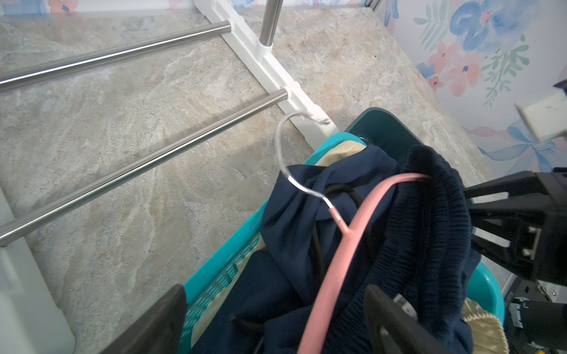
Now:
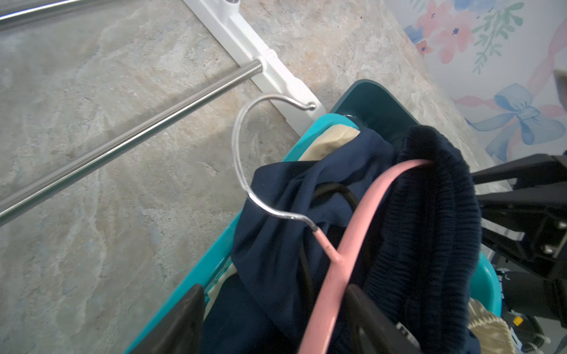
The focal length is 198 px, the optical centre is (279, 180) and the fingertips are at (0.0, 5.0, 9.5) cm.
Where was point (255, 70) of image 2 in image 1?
[281, 97]
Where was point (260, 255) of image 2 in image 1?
[283, 227]
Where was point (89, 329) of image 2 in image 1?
[137, 292]
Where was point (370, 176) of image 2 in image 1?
[374, 182]
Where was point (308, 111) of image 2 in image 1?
[323, 128]
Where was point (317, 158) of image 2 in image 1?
[329, 164]
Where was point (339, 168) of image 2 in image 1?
[346, 172]
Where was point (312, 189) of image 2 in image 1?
[323, 186]
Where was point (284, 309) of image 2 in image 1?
[299, 270]
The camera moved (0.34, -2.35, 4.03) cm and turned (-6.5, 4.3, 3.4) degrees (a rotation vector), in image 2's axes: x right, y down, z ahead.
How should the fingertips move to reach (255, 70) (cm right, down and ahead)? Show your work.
In image 1: (281, 97)
Lens distortion: small
Corrected for the turn = (281, 97) rotated by (6.5, -4.3, -3.4) degrees = (260, 69)
Shift in x = 260 - 255 = 5 px, too small to triangulate
Depth ≈ 27.3 cm
Right of the camera ≈ -3.3 cm
Down from the camera ≈ -14.2 cm
Offset = (right, down, depth) - fingertips = (-3.3, -14.2, 27.3) - (0.0, 5.0, 9.5) = (-3.3, -19.2, 17.8) cm
Is that point where the fingertips would close? no
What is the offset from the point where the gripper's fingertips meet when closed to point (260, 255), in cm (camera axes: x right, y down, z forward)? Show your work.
In image 1: (283, 227)
Lens distortion: small
Corrected for the turn = (283, 227) rotated by (6.5, -4.3, -3.4) degrees = (270, 204)
Shift in y = 204 - 255 = -51 px
Pixels from centre = 204 - 180 = 24 px
Depth = (focal length · move down - pixels from centre · move ahead) / shift = (198 · (-2.35) - 24 · 4.03) / (-51) = (-465.3 - 96.72) / (-51) = -562.02 / (-51) = 11.0 cm
Right of the camera ≈ -1.1 cm
Down from the camera ≈ 3.9 cm
Offset = (right, down, depth) - fingertips = (-1.1, 3.9, 11.0) - (0.0, 5.0, 9.5) = (-1.1, -1.1, 1.5) cm
Is that point where the fingertips would close? no
